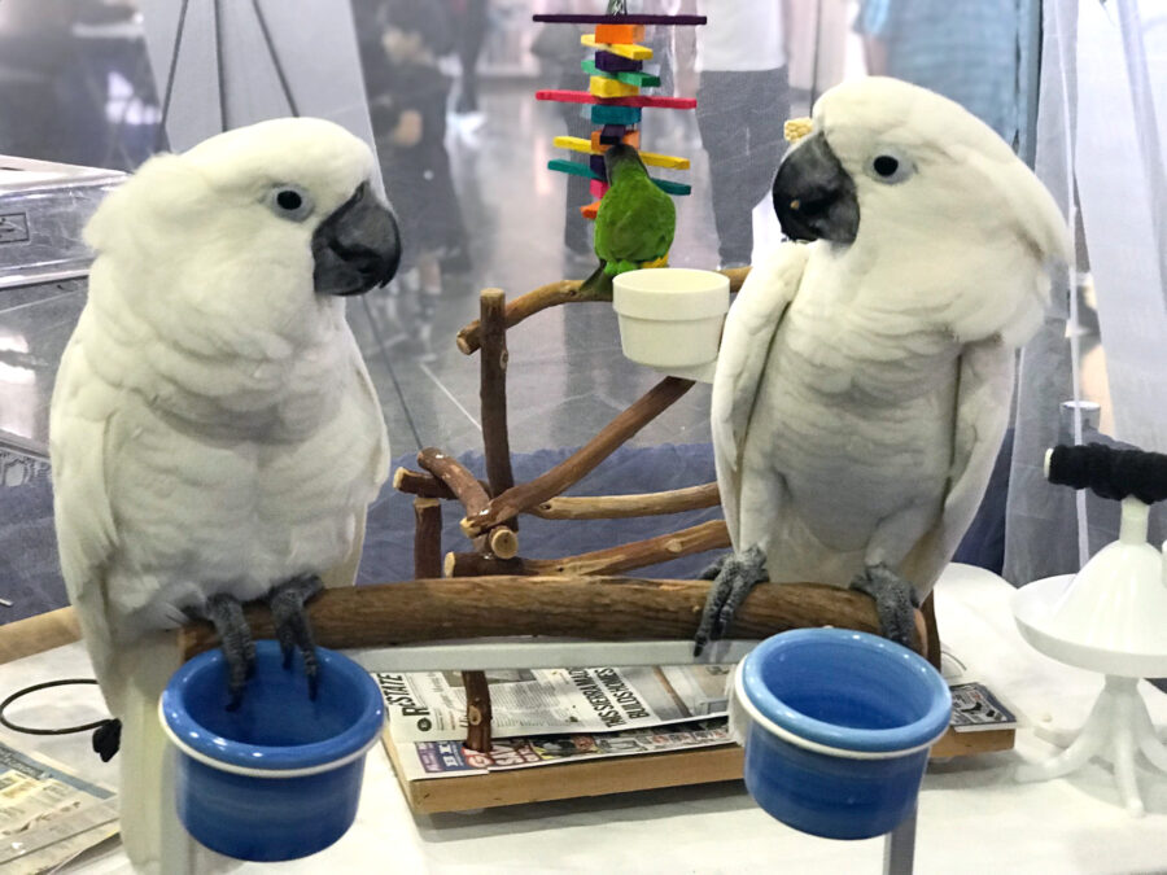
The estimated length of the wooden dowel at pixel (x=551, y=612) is 44cm.
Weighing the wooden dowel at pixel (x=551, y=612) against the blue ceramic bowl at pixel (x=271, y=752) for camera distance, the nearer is the blue ceramic bowl.
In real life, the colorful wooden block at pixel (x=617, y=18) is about 17cm long.
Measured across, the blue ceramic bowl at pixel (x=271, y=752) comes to 12cm.
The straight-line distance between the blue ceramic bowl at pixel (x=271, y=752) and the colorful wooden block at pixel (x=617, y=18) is 98cm.
